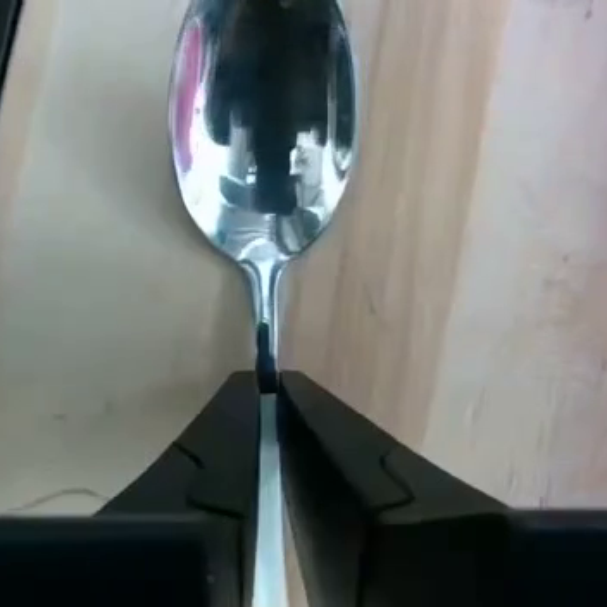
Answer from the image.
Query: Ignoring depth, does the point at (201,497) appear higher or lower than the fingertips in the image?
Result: lower
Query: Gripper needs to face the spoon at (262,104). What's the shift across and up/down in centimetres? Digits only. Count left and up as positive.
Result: [0.4, 5.4]
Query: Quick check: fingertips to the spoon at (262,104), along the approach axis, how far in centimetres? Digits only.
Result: 1.0
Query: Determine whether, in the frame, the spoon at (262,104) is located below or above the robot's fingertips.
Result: above
